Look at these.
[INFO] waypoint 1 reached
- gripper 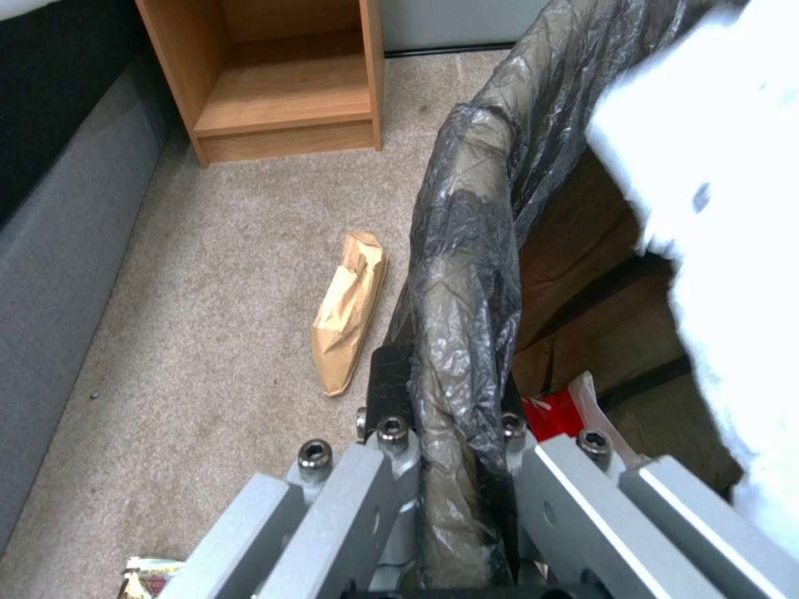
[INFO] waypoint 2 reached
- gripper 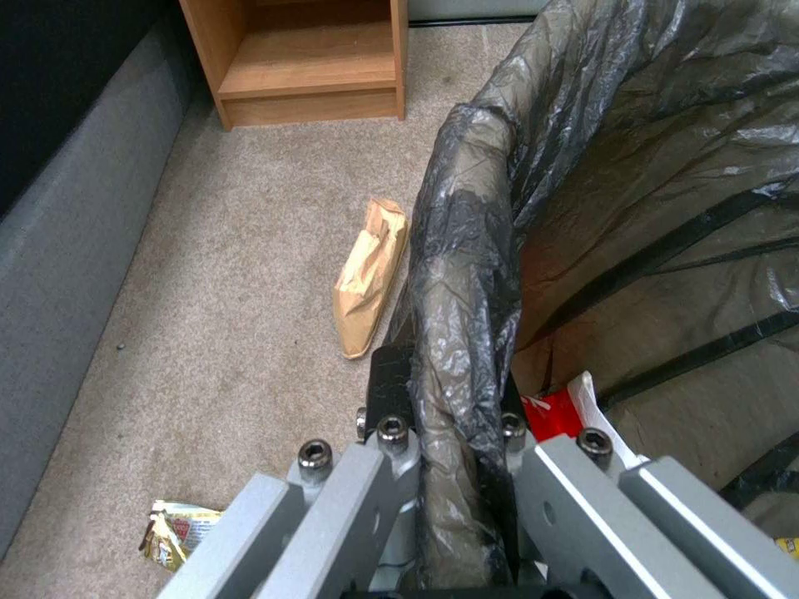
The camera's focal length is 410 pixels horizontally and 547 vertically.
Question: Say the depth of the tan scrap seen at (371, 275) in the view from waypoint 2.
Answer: About 54.9 cm.

